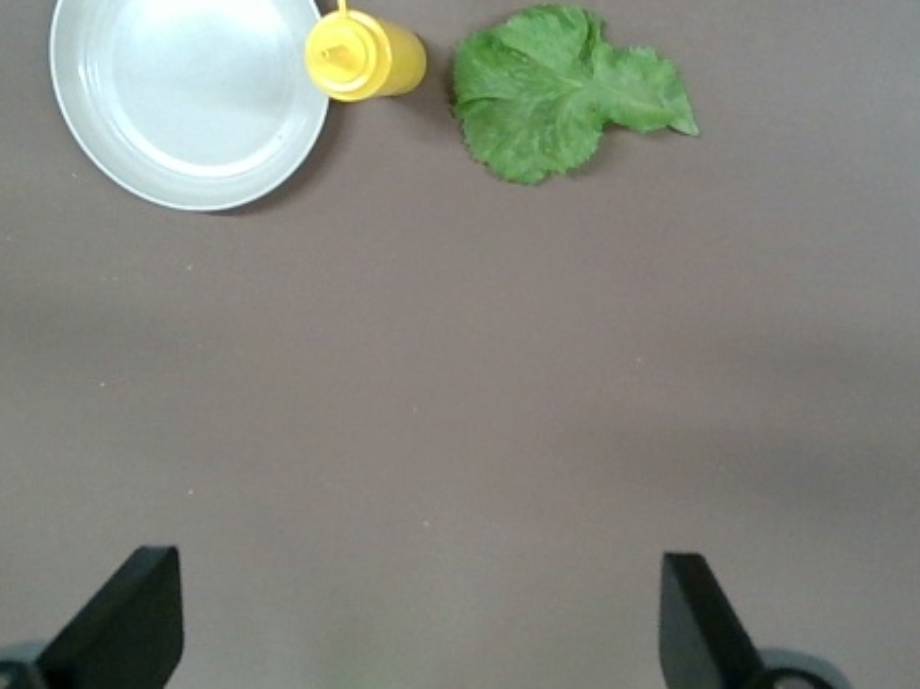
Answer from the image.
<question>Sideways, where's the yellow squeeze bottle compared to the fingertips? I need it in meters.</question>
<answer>0.049 meters left</answer>
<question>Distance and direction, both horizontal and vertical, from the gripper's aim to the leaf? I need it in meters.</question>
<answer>0.055 meters right, then 0.141 meters up</answer>
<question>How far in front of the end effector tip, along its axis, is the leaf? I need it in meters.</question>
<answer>0.414 meters</answer>
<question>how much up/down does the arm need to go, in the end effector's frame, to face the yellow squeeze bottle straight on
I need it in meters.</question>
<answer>0.141 meters up</answer>
